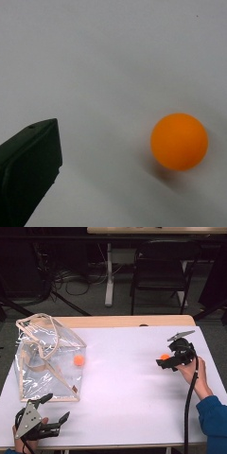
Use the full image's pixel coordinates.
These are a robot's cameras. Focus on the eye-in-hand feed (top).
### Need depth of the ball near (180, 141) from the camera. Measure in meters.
0.128 meters

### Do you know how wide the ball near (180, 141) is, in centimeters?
4.0 centimeters

